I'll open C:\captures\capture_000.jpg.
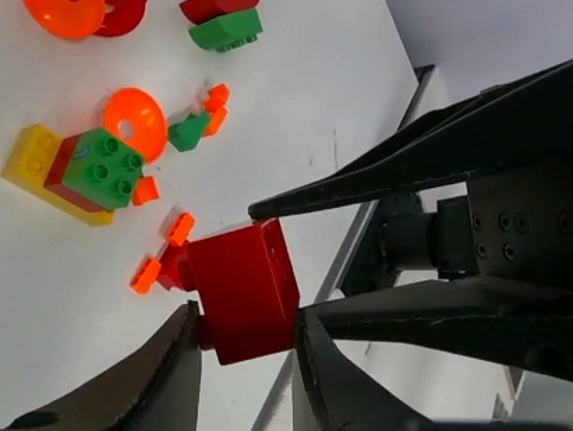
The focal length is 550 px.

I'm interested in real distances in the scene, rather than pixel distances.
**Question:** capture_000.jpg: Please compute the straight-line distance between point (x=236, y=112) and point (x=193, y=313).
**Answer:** approximately 33.5 cm

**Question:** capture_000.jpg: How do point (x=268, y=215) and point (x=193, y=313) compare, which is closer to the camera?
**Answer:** point (x=193, y=313)

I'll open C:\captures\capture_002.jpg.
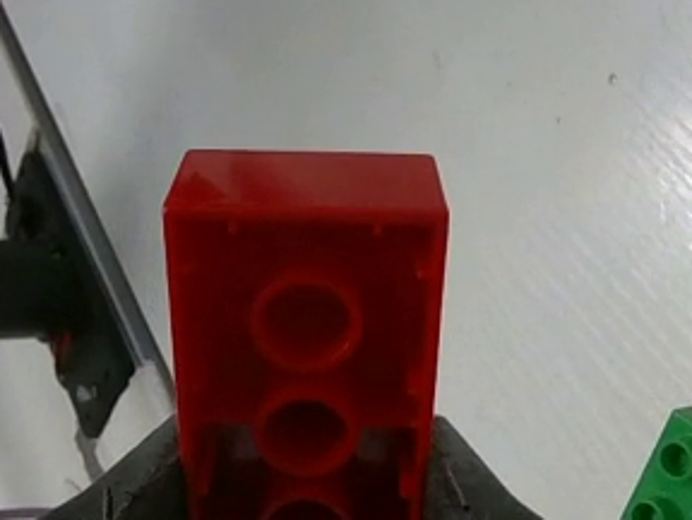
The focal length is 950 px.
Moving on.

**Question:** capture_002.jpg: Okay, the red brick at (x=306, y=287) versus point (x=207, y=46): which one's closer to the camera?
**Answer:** the red brick at (x=306, y=287)

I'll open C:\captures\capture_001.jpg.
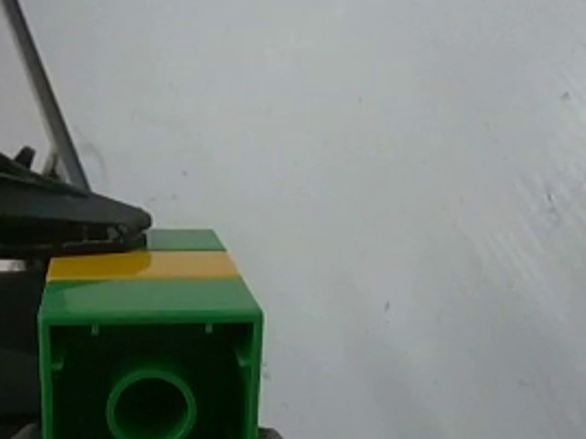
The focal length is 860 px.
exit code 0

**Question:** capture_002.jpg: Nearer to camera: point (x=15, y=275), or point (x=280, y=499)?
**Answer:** point (x=280, y=499)

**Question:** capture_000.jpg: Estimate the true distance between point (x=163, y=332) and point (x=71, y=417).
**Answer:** approximately 4.8 cm

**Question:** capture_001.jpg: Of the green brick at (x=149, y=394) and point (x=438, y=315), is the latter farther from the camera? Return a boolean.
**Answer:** true

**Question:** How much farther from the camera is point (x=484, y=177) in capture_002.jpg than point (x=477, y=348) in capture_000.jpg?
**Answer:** 18.7 cm

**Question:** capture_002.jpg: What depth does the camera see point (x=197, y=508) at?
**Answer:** approximately 12.2 cm

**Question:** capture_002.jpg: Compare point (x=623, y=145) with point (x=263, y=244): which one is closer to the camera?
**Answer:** point (x=263, y=244)

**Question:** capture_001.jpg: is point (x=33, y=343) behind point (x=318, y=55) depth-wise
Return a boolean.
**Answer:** true

